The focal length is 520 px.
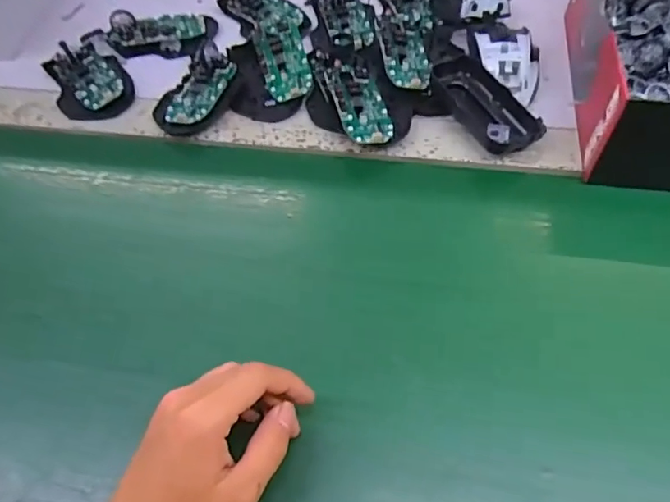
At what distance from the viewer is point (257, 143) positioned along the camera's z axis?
19.03 inches

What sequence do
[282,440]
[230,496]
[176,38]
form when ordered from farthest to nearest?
[176,38] > [282,440] > [230,496]

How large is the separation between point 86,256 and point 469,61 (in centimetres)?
46.0

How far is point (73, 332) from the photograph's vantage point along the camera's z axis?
57.5 centimetres

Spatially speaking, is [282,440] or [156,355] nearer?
[282,440]

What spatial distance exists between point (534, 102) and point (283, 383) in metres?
0.361

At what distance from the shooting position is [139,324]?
26.54 inches

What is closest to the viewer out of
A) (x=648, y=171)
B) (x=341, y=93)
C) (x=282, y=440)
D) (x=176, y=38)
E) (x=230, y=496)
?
(x=230, y=496)

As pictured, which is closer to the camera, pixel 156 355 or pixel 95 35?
pixel 95 35

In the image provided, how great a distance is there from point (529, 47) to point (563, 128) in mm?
85

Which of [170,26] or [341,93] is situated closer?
[341,93]

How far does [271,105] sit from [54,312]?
12.29 inches

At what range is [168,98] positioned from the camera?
0.514 m

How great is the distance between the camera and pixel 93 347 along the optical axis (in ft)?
1.982

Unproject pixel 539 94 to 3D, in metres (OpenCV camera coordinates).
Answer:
(0.196, -0.149, 0.499)

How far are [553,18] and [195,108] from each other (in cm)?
39.2

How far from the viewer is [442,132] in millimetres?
476

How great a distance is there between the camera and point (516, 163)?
0.457 m

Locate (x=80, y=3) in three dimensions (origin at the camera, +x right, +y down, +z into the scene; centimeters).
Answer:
(-31.2, -30.3, 63.9)

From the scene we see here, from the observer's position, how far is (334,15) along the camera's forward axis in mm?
572

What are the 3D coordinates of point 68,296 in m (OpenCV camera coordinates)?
(-0.292, 0.050, 0.572)

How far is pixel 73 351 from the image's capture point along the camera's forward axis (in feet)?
1.883

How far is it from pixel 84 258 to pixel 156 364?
186 mm
